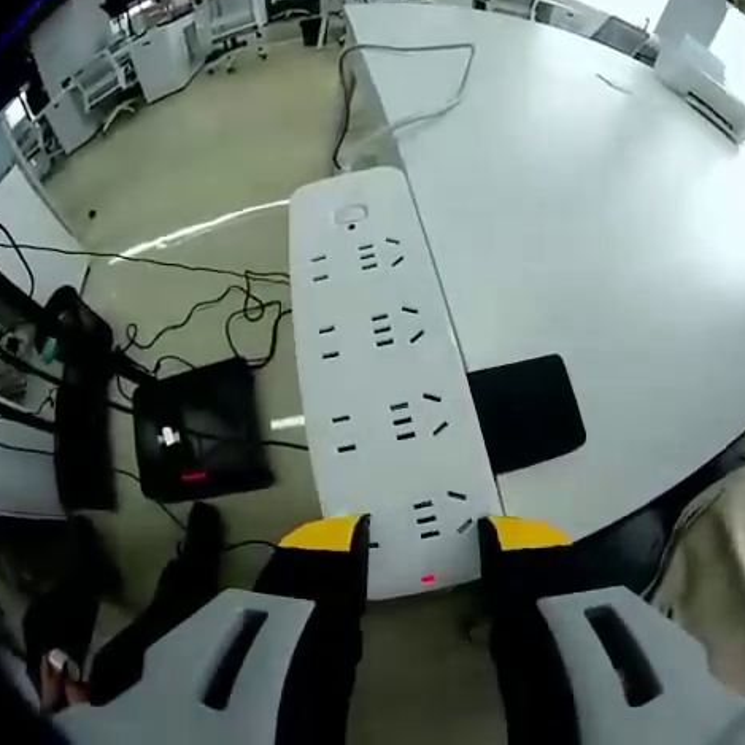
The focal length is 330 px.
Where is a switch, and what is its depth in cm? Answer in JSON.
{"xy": [350, 215], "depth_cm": 17.2}
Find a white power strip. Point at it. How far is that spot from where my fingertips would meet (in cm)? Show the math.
Where the fingertips would meet: at (412, 491), depth ≈ 12.4 cm
White power strip: at (386, 372), depth ≈ 14.4 cm
Forward = object depth − fingertip depth = 14.4 − 12.4 = 2.0 cm
Right of the fingertips ≈ -1.1 cm
Down from the fingertips ≈ -4.6 cm
Straight-line distance = √(forward² + right² + down²) = √(2.0² + (-1.1)² + (-4.6)²) = 5.1 cm
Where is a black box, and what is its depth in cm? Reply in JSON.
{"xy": [197, 432], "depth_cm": 76.7}
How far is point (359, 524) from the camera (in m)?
0.095
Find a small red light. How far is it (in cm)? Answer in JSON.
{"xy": [429, 579], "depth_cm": 11.6}
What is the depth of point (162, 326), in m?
0.921
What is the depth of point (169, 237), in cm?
105.1
